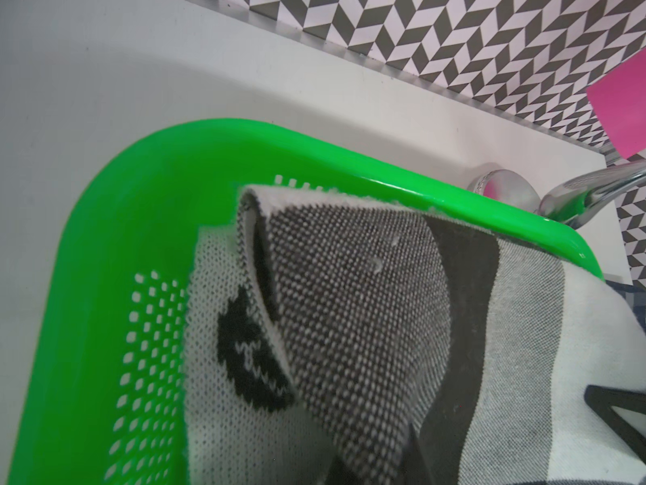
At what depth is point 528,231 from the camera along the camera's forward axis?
8.37 inches

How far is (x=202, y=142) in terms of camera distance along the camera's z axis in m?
0.133

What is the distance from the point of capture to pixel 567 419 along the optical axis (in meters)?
0.190

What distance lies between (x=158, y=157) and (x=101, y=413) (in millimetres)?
98

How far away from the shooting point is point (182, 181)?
0.136 metres

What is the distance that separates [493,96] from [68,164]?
49.0 centimetres

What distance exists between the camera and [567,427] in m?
0.189

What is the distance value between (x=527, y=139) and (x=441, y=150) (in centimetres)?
23.2

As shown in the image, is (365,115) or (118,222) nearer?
(118,222)

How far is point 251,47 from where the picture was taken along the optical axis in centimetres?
27.1

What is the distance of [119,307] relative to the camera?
0.399ft

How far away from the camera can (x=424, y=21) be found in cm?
28.6

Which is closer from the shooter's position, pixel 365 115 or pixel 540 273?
pixel 540 273

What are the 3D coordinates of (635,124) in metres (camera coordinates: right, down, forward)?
(0.317, -0.113, 0.242)

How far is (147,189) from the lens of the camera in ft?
0.413

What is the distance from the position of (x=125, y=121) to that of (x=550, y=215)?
398mm

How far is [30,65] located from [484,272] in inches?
12.50

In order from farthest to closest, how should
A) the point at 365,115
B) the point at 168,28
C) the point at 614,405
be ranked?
the point at 365,115 > the point at 168,28 > the point at 614,405

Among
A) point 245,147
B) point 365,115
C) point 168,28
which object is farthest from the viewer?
point 365,115

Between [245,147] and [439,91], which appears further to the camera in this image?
[439,91]

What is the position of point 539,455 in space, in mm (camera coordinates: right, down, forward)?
(161, 148, 181)

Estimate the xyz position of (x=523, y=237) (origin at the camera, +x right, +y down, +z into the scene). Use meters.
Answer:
(0.172, -0.004, 0.214)

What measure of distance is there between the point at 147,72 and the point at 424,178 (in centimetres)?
22.6
